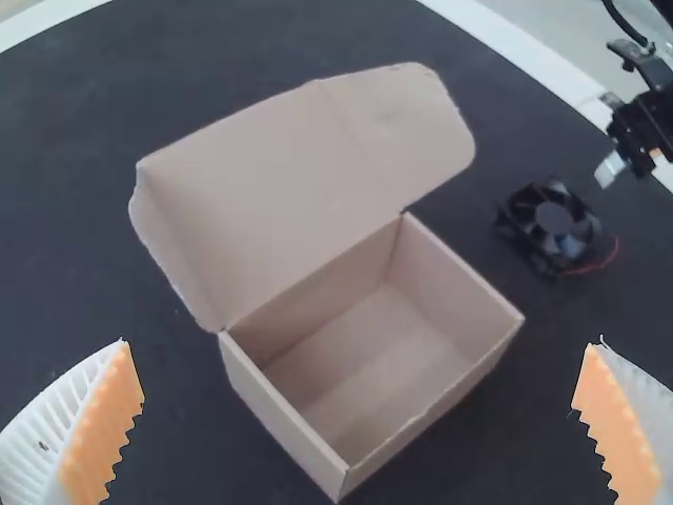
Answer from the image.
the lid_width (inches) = 5
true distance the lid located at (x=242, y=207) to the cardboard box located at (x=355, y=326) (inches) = 6
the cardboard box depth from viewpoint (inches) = 19
